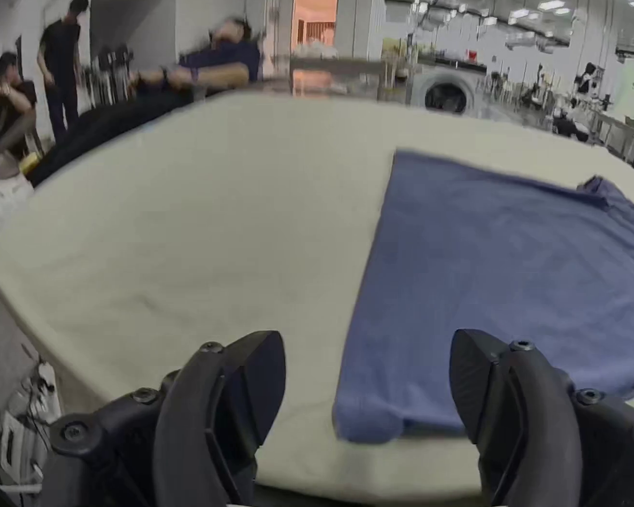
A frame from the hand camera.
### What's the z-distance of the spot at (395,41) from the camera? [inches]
229.8 inches.

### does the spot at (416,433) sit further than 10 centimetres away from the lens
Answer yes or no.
Yes.

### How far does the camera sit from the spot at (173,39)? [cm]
365.4 centimetres.

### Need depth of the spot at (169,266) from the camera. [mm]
278 millimetres.

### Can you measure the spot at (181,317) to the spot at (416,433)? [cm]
21.1 centimetres.

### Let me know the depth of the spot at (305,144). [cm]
55.4 centimetres.

